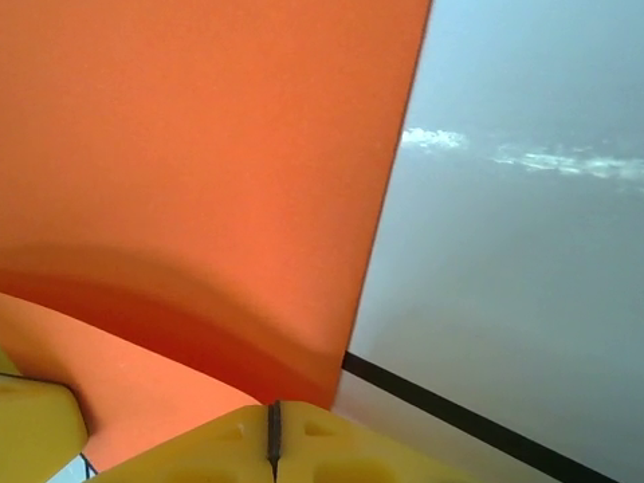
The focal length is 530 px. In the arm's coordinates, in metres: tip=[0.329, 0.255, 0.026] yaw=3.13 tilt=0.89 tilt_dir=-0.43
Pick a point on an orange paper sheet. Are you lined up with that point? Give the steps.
Orange paper sheet: pixel (197, 75)
Going straight down, the gripper lands at: (330, 409)
Error right in the picture ≈ -0.032 m
Error up in the picture ≈ 0.067 m
Picture right, in the arm's axes = (cos(yaw), sin(yaw)) = (cos(3.13), sin(3.13)) = (-1.000, 0.012)
Picture up, in the arm's axes = (-sin(yaw), cos(yaw)) = (-0.012, -1.000)
Move = error right · picture right + error up · picture up = -0.032 · (-1.000, 0.012) + 0.067 · (-0.012, -1.000) = (0.031, -0.067) m
Target = tip + move = (0.329, 0.255) + (0.031, -0.067) = (0.360, 0.188) m
Length of the move = √(0.031² + (-0.067)²) = 0.074 m
Lined up (within 0.02 m)? 0.074 ≥ 0.02, so no
